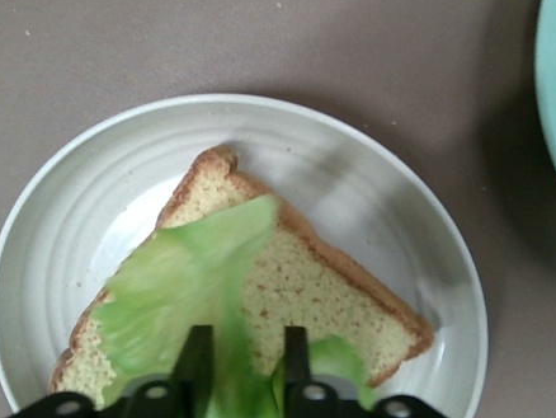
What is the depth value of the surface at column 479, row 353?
7.5 inches.

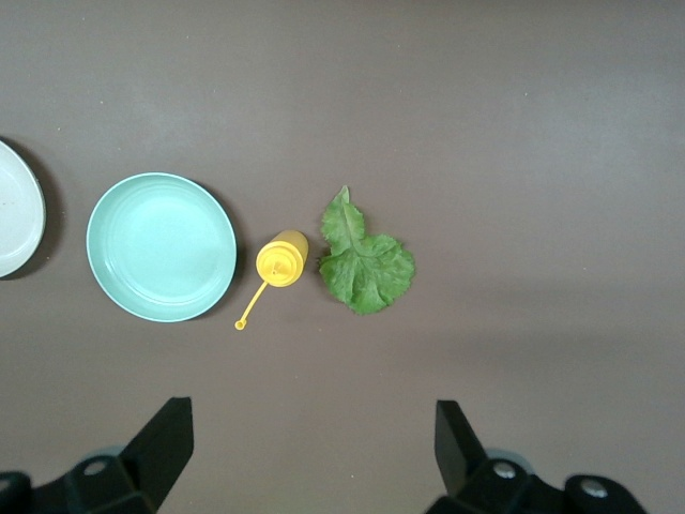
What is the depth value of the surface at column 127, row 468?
4.4 inches.

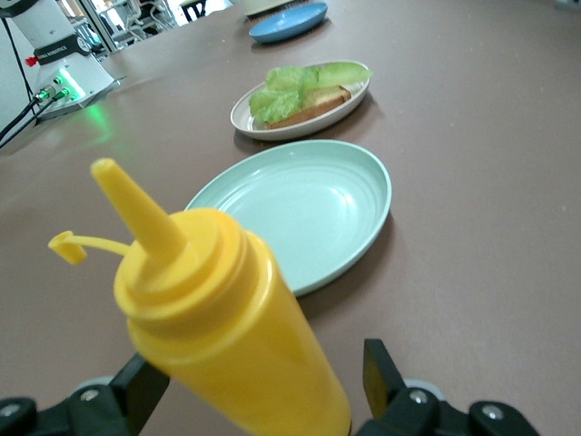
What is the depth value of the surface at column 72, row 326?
12.3 inches.

